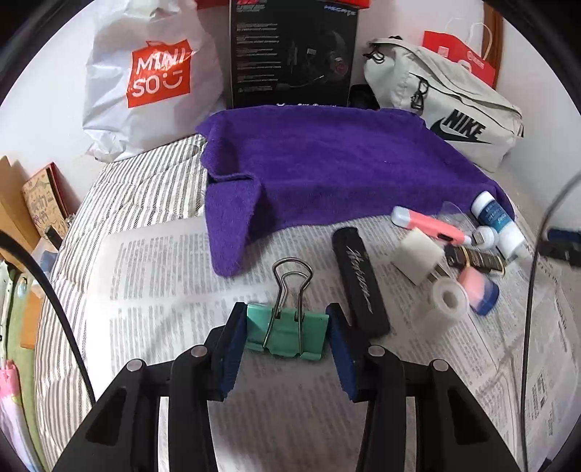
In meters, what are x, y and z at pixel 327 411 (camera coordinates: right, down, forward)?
(0.020, 0.080, 0.089)

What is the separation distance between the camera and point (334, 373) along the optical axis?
0.10m

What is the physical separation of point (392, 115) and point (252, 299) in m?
0.36

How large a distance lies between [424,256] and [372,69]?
41.5cm

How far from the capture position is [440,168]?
25.1cm

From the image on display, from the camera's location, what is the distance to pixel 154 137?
249mm

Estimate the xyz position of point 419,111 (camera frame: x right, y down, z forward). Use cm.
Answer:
(23.5, -24.7, 28.3)

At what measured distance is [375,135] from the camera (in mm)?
291

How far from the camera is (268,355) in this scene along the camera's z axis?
110 mm

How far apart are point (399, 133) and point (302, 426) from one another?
0.40 metres

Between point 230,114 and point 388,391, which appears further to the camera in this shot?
point 230,114

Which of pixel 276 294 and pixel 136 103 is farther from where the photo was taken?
pixel 136 103

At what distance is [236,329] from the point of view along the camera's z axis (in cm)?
9.4

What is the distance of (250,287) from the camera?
0.14 m

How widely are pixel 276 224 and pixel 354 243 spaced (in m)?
0.06

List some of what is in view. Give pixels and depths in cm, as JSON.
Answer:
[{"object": "purple towel", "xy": [326, 163], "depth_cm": 22.4}, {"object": "green binder clip", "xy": [285, 335], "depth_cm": 10.9}, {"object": "newspaper", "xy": [174, 283], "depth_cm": 13.3}, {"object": "black case", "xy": [359, 281], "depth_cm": 12.9}]

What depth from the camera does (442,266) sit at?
0.15 m

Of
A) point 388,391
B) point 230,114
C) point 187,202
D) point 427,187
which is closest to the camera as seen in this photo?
point 388,391
